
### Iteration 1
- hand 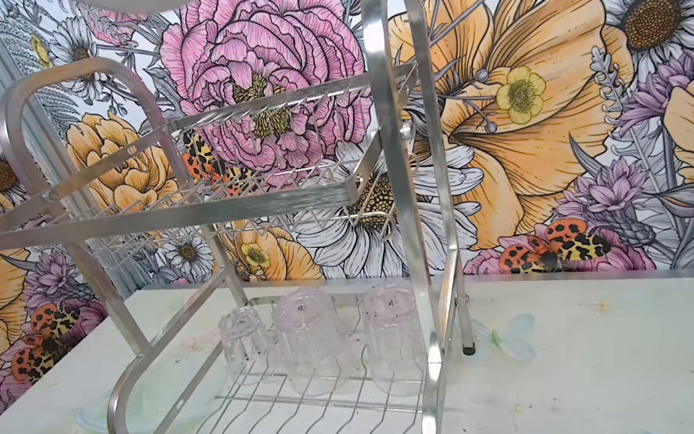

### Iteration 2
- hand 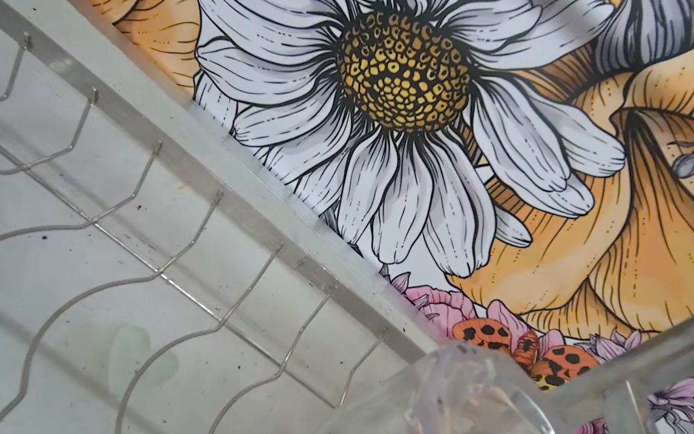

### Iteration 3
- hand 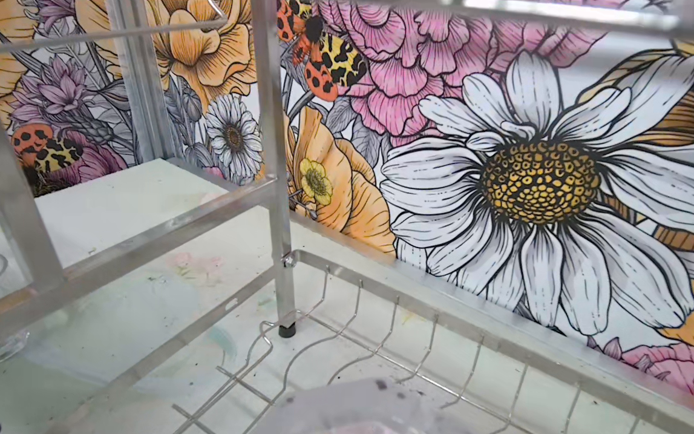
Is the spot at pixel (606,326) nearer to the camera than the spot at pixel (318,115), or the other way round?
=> the spot at pixel (606,326)
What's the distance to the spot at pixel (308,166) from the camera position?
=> 56.5 cm
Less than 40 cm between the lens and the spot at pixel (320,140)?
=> no
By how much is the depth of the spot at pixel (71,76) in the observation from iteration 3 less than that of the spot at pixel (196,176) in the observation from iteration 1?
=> 13.5 cm
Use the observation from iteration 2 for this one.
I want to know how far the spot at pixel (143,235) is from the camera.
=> 24.7 cm
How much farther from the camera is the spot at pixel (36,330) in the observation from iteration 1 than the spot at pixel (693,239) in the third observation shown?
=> 47.0 cm
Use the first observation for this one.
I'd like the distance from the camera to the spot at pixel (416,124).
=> 58.9 cm
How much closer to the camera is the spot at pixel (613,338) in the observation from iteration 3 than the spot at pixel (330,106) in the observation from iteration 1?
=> 23.8 cm
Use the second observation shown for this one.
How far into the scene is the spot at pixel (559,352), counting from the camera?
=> 35.8 cm
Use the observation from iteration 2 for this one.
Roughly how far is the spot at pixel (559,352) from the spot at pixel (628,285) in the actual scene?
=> 8.4 cm
